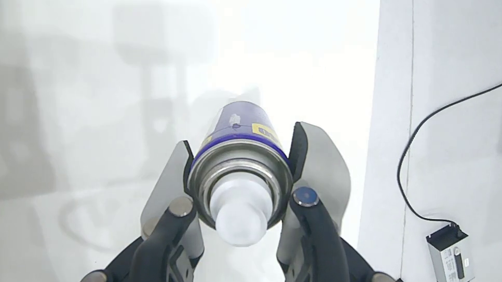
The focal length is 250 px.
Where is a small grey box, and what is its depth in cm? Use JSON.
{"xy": [448, 255], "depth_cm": 90.5}
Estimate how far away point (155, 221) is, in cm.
8.6
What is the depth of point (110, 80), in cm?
18.4
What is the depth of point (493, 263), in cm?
100.7
